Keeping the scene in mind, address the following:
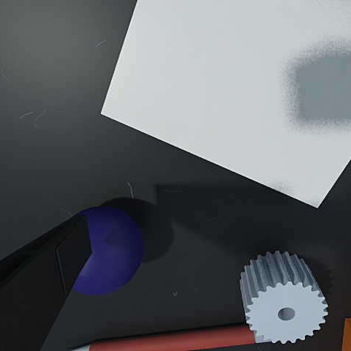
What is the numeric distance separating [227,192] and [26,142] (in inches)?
3.95

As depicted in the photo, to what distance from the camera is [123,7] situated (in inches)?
4.69

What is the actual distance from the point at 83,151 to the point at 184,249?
7.3 cm

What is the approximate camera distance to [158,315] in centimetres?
17.7

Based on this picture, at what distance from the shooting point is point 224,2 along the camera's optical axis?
10.6 centimetres

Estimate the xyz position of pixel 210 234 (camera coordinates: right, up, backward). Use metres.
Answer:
(0.019, -0.031, -0.153)

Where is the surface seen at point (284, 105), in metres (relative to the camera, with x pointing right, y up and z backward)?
(0.045, 0.029, -0.117)

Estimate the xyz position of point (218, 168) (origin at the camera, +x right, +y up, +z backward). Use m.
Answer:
(0.021, 0.003, -0.140)

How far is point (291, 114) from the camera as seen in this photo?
0.118 metres

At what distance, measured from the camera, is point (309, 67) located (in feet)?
0.365

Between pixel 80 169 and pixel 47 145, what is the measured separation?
19 mm

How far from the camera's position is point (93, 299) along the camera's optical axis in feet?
0.577

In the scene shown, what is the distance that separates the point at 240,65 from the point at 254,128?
0.086 ft

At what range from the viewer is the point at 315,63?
0.110 meters

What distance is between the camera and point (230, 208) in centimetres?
14.7

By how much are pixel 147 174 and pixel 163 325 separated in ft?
0.325

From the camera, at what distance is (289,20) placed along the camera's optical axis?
10.6cm
